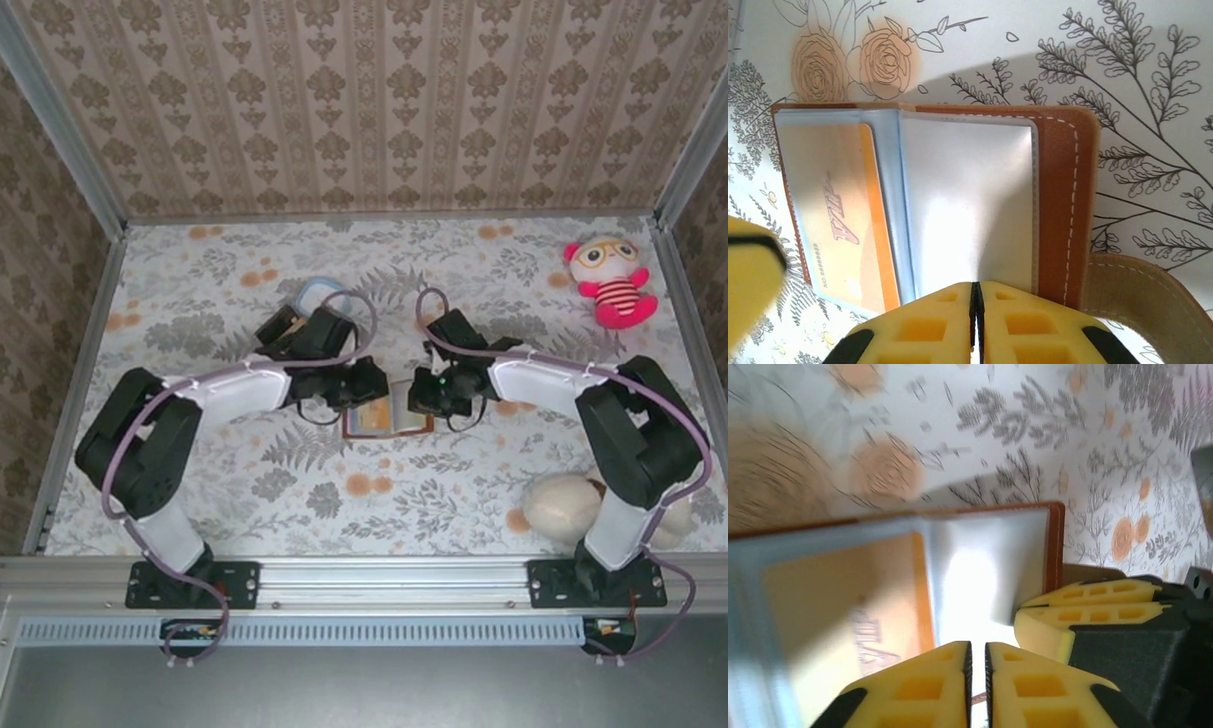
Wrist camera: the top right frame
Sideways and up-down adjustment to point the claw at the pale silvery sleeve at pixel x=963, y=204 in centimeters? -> Left by 0.4 centimeters, up by 2.4 centimeters
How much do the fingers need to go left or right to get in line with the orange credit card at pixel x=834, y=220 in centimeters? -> Left by 6.6 centimeters
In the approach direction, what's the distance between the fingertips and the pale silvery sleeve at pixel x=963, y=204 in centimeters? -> Around 1.5 centimeters
